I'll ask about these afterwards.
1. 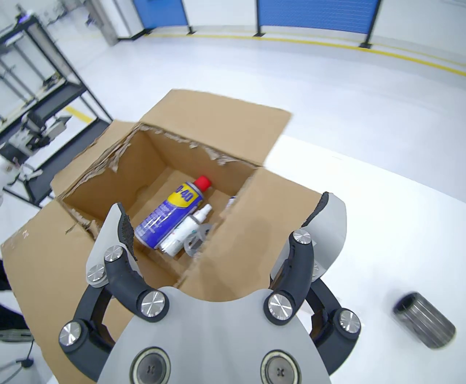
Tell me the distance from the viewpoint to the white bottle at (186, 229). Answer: 38.4cm.
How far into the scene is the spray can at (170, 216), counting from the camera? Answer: 38.7cm.
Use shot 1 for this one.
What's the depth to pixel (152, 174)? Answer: 47.2cm.
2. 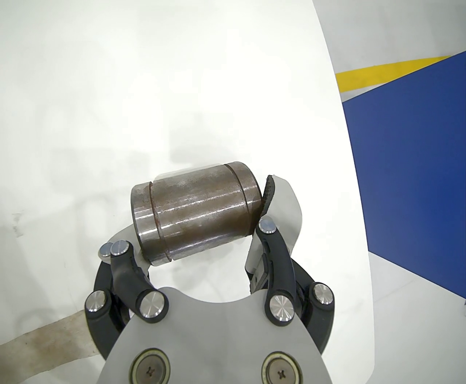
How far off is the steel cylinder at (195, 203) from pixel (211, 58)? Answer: 11.4cm.
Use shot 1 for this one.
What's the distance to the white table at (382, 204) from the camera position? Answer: 34.7cm.
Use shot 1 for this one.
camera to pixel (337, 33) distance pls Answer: 192.6cm.
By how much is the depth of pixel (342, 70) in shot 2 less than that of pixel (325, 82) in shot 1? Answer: 80.5cm.
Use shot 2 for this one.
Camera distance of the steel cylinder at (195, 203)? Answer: 10.0cm.
